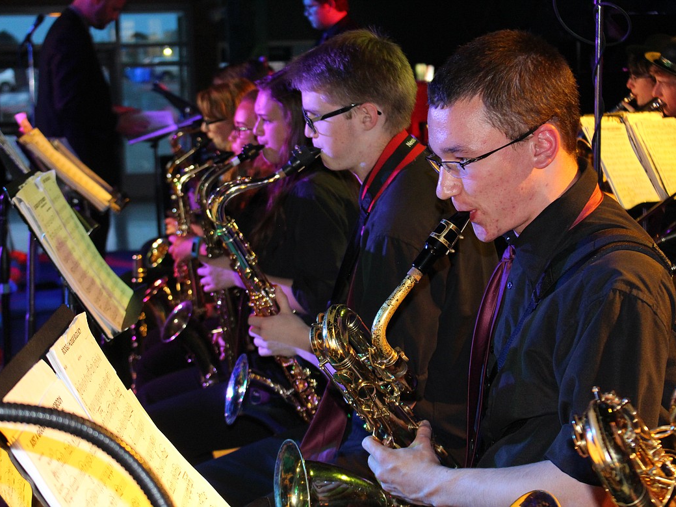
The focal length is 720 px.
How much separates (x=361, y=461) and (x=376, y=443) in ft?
1.22

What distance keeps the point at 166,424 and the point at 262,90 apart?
59.4 inches

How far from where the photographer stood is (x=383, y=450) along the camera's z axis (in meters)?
1.66

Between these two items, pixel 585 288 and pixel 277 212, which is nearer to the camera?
pixel 585 288

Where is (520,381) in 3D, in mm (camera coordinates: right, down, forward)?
(379, 266, 1488)

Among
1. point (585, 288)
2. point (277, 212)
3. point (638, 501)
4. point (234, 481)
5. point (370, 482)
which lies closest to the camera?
point (638, 501)

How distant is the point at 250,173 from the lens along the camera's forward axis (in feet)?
11.1

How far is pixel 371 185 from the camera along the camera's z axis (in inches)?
92.0

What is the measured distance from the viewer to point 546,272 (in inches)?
59.8

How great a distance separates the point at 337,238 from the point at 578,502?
166 cm

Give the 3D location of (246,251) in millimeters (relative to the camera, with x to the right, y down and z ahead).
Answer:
(-386, -10, 3003)

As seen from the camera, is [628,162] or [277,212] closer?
[628,162]

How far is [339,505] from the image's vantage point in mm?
1693

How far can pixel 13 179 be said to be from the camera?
2170mm

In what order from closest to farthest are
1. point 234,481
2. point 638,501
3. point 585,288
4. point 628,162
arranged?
1. point 638,501
2. point 585,288
3. point 234,481
4. point 628,162

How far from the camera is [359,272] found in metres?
2.21

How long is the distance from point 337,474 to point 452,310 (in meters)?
0.61

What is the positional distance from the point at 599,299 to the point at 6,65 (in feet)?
47.1

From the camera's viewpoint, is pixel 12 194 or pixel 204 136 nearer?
pixel 12 194

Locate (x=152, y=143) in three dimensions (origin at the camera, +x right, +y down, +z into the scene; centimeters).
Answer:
(-153, -91, 591)

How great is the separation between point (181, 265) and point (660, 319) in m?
2.94

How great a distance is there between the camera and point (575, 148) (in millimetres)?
1651

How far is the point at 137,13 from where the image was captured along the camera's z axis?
44.7 ft
